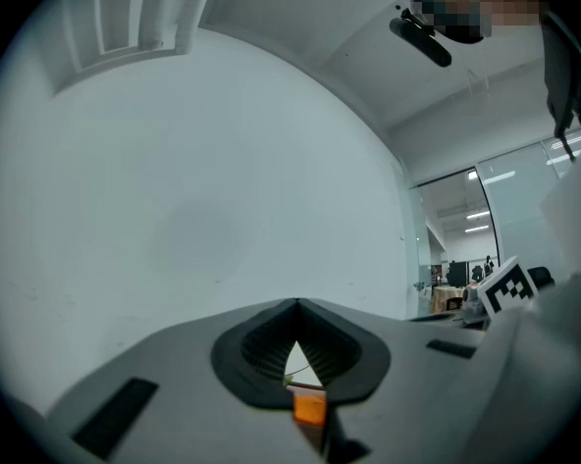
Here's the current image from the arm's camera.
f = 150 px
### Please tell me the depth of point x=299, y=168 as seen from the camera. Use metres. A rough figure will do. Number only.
0.56

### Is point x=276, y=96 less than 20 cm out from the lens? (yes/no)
no

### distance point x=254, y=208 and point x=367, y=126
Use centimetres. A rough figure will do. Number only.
136

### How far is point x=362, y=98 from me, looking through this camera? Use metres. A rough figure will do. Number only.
1.36

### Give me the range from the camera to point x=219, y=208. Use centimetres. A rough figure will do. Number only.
39

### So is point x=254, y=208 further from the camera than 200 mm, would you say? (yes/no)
yes

